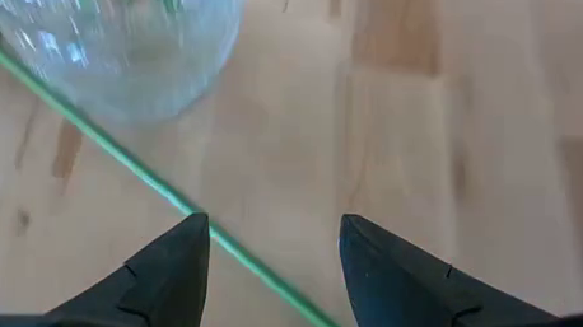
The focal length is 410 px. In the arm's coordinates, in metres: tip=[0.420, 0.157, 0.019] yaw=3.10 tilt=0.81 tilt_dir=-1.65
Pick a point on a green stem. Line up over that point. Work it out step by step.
Green stem: pixel (150, 180)
Going straight down, the gripper lands at: (270, 259)
Offset right in the picture ≈ -0.041 m
Offset up in the picture ≈ 0.026 m
Picture right, in the arm's axes = (cos(yaw), sin(yaw)) = (cos(3.10), sin(3.10)) = (-0.999, 0.042)
Picture up, in the arm's axes = (-sin(yaw), cos(yaw)) = (-0.042, -0.999)
Move = offset right × picture right + offset up × picture up = -0.041 × (-0.999, 0.042) + 0.026 × (-0.042, -0.999) = (0.040, -0.028) m
Goal = tip + move = (0.420, 0.157) + (0.040, -0.028) = (0.460, 0.129) m
Length of the move = √(0.040² + (-0.028)²) = 0.049 m
Lined up before moving (within 0.02 m)? 0.049 ≥ 0.02, so no
